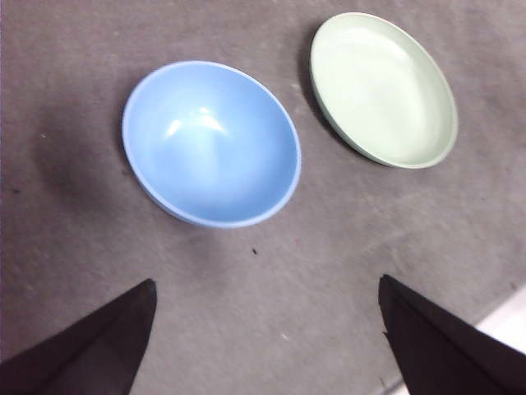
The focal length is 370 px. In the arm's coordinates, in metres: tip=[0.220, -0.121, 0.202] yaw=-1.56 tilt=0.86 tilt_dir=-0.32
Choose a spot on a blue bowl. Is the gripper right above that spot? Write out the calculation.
Blue bowl: pixel (212, 144)
Going straight down, the gripper lands at: (183, 337)
Offset right in the picture: about 0.007 m
Offset up in the picture: about 0.159 m
Picture right, in the arm's axes = (cos(yaw), sin(yaw)) = (cos(-1.56), sin(-1.56)) = (0.011, -1.000)
Picture up, in the arm's axes = (-sin(yaw), cos(yaw)) = (1.000, 0.011)
Move = offset right * picture right + offset up * picture up = 0.007 * (0.011, -1.000) + 0.159 * (1.000, 0.011) = (0.159, -0.005) m
New position = tip + move = (0.220, -0.121) + (0.159, -0.005) = (0.379, -0.126) m
Distance to move = sqrt(0.159^2 + (-0.005)^2) = 0.159 m
Lined up (within 0.02 m)? 0.159 >= 0.02, so no
